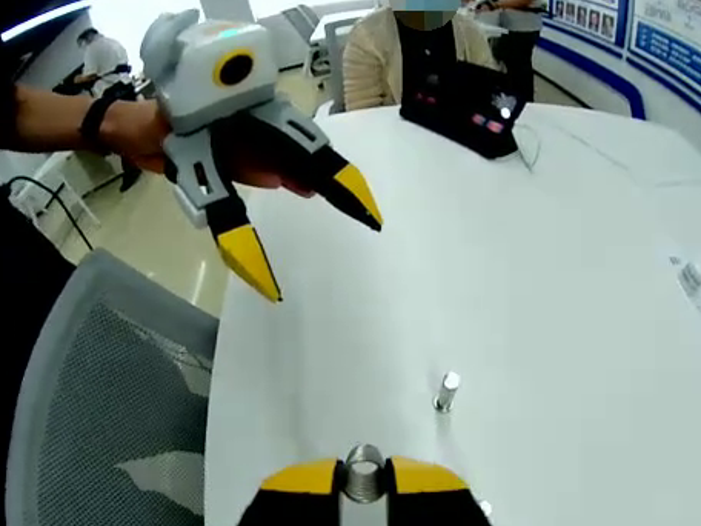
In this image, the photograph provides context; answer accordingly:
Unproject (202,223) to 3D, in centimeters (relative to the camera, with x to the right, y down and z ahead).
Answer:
(-8.5, -2.4, 17.2)

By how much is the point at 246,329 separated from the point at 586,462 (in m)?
0.346

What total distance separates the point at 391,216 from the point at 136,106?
30.4 centimetres

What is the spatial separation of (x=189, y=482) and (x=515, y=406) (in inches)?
13.05

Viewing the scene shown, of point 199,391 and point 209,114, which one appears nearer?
point 209,114

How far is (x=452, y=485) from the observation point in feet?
0.236

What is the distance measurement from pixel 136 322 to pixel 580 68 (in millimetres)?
3508

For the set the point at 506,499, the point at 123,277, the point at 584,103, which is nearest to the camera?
the point at 506,499

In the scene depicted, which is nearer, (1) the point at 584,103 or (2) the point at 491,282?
(2) the point at 491,282

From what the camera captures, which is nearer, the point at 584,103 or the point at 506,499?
the point at 506,499

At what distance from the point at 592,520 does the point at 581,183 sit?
444 millimetres

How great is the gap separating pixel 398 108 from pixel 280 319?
508mm

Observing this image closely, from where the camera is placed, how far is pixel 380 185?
0.438 m

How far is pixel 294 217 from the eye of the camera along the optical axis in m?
0.422

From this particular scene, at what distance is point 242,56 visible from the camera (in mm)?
150

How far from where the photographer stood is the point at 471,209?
1.248 feet

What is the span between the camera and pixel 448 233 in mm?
360

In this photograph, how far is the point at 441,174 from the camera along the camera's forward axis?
43.6cm

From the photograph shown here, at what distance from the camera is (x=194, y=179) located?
172mm

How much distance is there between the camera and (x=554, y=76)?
8.144 feet

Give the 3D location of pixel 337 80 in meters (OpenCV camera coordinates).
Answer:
(-0.056, -0.705, 1.105)

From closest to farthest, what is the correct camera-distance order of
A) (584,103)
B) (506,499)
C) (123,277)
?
(506,499)
(123,277)
(584,103)

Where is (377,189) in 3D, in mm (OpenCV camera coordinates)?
(36, -100, 432)
